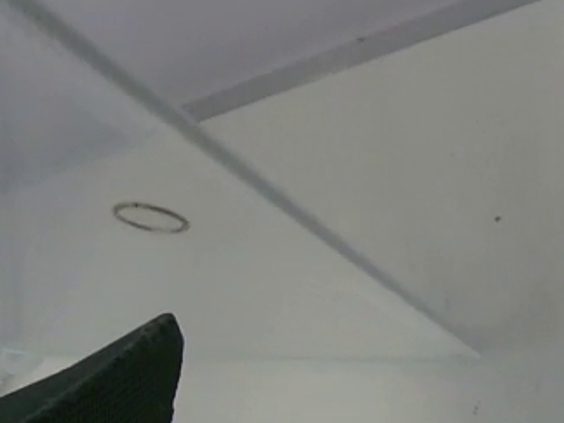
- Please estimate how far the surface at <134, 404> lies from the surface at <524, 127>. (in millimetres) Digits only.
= 390
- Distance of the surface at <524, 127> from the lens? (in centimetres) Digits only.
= 45.1
